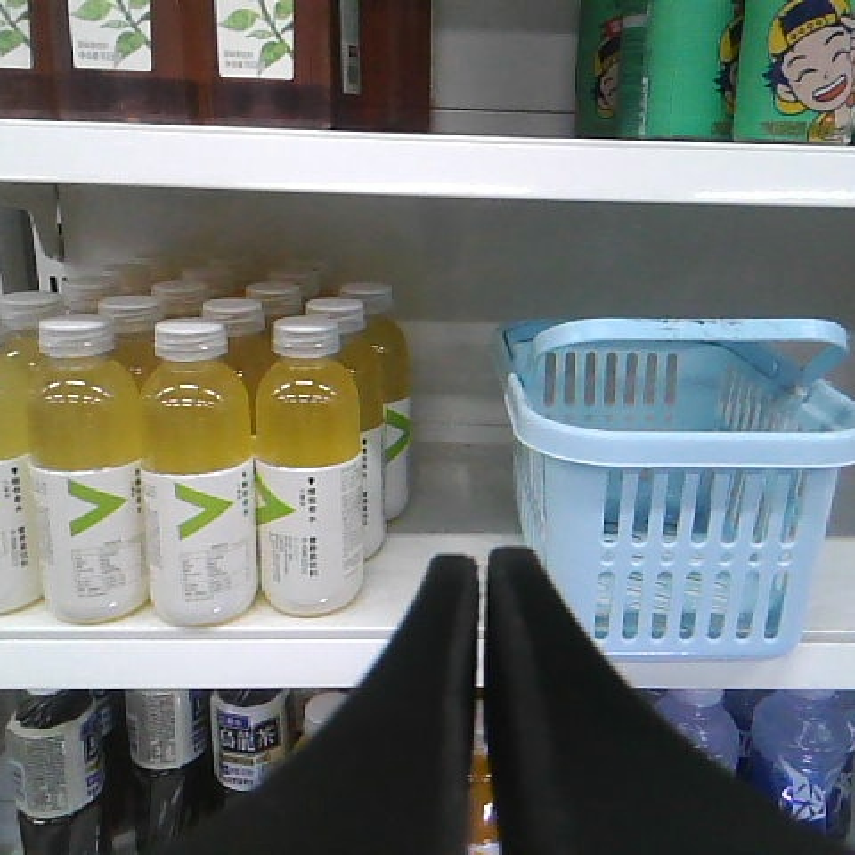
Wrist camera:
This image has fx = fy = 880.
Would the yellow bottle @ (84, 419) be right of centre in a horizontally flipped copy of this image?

yes

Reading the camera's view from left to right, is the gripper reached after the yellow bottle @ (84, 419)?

yes

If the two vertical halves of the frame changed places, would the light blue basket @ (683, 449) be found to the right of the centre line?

no

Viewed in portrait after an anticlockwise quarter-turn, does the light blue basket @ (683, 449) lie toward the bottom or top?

top

